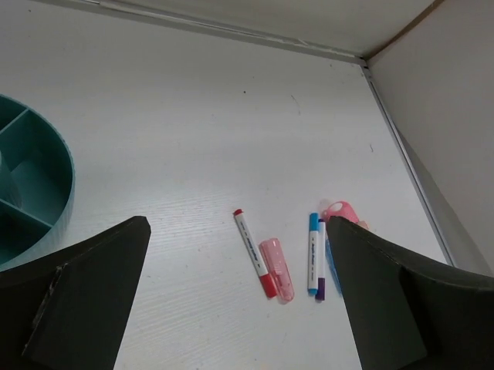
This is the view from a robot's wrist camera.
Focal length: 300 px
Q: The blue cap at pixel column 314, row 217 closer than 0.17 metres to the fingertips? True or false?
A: False
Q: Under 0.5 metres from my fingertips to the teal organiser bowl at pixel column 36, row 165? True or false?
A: True
